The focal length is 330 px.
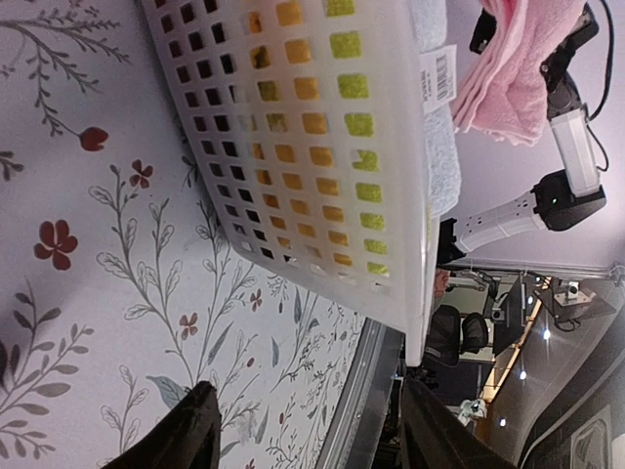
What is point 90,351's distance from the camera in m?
0.100

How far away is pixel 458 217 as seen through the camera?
35.14 inches

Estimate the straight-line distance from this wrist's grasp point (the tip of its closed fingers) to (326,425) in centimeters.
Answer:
32.6

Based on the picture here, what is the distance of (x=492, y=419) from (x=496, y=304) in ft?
17.819

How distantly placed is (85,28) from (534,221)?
650mm

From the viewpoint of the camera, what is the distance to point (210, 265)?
0.166 metres

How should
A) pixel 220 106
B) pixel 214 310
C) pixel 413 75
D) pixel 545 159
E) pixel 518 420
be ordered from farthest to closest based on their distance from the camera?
pixel 518 420
pixel 545 159
pixel 214 310
pixel 220 106
pixel 413 75

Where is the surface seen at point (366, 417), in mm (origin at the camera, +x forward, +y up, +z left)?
(586, -375, -114)

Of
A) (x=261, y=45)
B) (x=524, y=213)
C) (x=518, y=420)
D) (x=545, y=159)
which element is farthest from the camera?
(x=518, y=420)

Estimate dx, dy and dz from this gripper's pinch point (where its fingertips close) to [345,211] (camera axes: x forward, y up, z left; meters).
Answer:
(0.008, 0.057, -0.011)

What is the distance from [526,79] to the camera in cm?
20.2

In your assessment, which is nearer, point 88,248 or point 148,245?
point 88,248

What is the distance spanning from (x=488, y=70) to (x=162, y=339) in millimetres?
268

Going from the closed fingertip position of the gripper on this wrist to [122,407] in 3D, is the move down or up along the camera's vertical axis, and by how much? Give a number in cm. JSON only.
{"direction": "down", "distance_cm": 2.3}

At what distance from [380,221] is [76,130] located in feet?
0.348

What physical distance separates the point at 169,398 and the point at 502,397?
619.4cm

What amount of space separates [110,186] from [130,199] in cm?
1.1

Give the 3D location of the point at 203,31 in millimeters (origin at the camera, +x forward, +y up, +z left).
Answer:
(90, 63, 34)

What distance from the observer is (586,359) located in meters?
2.630

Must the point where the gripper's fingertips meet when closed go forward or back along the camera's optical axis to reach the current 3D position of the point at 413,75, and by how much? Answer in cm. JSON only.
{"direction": "back", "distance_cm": 3.3}

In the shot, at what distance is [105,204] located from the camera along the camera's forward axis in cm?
10.8

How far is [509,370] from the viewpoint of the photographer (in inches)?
178.18

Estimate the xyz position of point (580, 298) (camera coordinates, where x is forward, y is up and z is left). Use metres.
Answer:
(0.812, -0.222, -0.872)

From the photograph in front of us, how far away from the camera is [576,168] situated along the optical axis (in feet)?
1.297

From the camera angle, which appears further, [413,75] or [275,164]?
[275,164]

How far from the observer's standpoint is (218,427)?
0.091 meters

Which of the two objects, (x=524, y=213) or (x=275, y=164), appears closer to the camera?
(x=275, y=164)
